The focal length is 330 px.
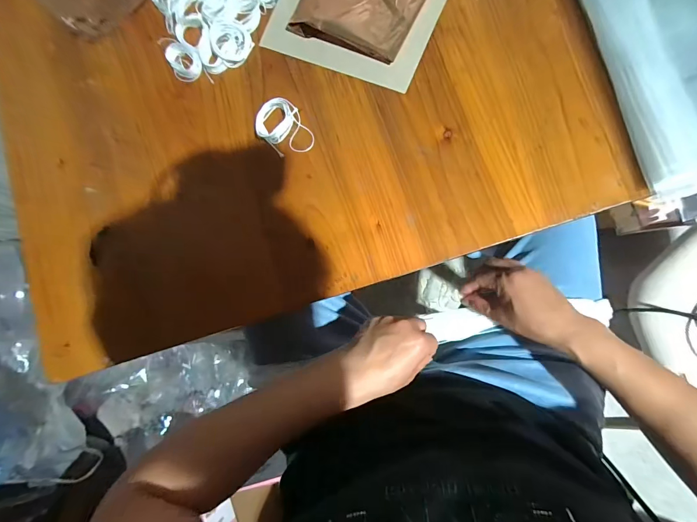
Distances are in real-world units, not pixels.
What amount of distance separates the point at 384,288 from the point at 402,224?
0.73 meters

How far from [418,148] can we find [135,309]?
33.7 centimetres

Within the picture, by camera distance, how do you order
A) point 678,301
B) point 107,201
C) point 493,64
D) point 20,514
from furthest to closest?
point 20,514 → point 678,301 → point 107,201 → point 493,64

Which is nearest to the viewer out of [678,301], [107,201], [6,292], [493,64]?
[493,64]

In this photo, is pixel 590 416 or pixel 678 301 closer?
pixel 590 416

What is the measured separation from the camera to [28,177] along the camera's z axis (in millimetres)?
363

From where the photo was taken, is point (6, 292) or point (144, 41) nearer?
point (144, 41)

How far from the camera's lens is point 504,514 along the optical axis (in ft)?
0.70

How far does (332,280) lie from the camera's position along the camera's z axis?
0.31 metres

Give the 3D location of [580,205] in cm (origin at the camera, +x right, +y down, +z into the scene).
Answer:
(19.7, -4.7, 27.9)

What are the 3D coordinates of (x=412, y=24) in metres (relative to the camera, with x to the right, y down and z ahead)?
(0.060, -0.221, 0.307)

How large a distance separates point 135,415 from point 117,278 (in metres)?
1.19

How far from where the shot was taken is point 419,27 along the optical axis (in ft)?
1.01

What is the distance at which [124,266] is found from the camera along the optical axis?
13.70 inches

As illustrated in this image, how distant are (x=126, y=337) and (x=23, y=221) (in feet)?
0.57

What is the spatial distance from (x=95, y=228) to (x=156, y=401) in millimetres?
1037

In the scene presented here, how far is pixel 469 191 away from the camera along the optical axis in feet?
0.98

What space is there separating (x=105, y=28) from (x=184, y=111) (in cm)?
13.9

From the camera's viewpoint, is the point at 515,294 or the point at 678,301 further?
the point at 678,301

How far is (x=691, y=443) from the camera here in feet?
0.90

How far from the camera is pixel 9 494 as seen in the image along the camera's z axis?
807 millimetres

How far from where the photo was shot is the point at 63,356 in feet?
1.16

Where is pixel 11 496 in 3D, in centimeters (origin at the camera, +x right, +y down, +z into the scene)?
(-83.2, 58.4, 81.4)
